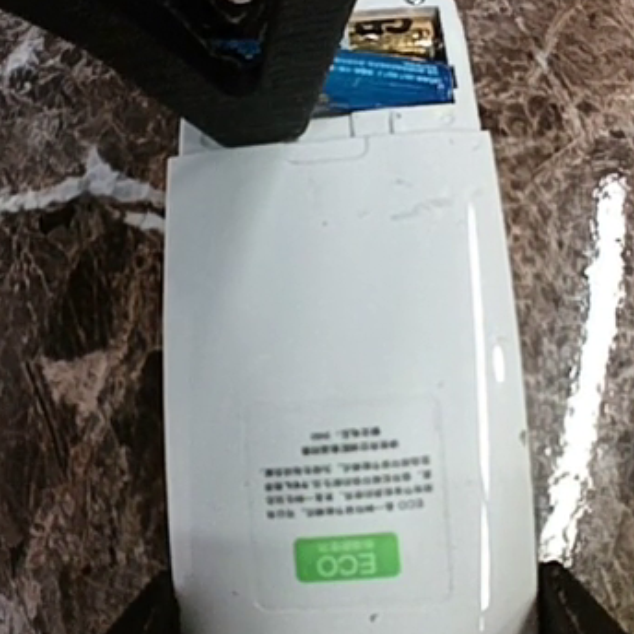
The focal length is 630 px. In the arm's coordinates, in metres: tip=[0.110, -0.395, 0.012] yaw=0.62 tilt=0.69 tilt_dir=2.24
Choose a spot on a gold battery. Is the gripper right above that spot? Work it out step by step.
Gold battery: pixel (389, 34)
Going straight down, the gripper lands at: (362, 600)
Offset right in the picture ≈ 0.007 m
Offset up in the picture ≈ 0.096 m
Picture right, in the arm's axes = (cos(yaw), sin(yaw)) = (cos(0.62), sin(0.62)) = (0.814, 0.581)
Picture up, in the arm's axes = (-sin(yaw), cos(yaw)) = (-0.581, 0.814)
Move = offset right × picture right + offset up × picture up = 0.007 × (0.814, 0.581) + 0.096 × (-0.581, 0.814) = (-0.050, 0.082) m
Target = tip + move = (0.110, -0.395) + (-0.050, 0.082) = (0.060, -0.313) m
Distance to move = √((-0.050)² + 0.082²) = 0.096 m
Lined up (within 0.02 m)? 0.096 ≥ 0.02, so no
